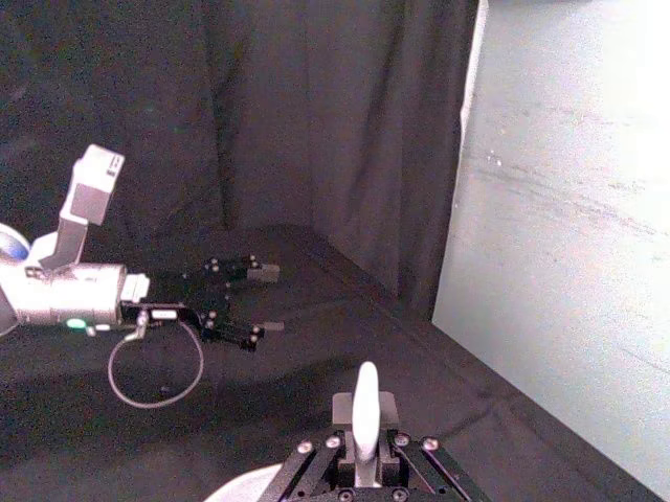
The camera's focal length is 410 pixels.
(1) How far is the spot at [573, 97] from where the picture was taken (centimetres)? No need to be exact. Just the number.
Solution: 66
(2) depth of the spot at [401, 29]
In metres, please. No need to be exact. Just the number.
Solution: 0.78
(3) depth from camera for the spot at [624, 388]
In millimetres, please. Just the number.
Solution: 667
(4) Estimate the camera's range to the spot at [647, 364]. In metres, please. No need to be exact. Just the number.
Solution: 0.63
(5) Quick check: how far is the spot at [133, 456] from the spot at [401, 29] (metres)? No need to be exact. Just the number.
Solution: 0.80
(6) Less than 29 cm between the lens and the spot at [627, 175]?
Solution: no
